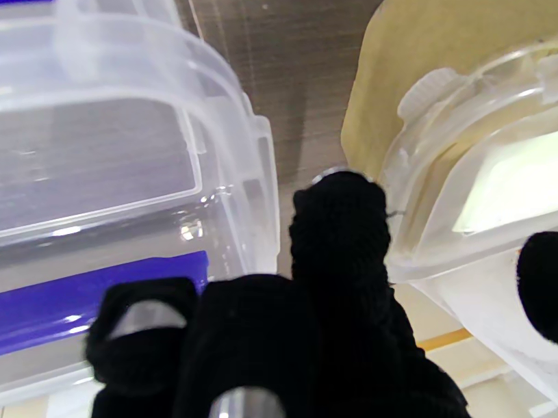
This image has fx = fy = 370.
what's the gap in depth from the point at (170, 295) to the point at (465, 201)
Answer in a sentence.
The gap is 0.075 m.
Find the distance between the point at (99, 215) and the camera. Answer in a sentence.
I'd say 0.180 m.
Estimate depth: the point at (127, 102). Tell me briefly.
Close to 0.137 m.
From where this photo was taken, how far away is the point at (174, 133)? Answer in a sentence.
That's 0.153 m.
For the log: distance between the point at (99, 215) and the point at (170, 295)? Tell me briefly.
About 0.126 m.
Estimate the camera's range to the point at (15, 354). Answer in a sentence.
It's 0.163 m away.
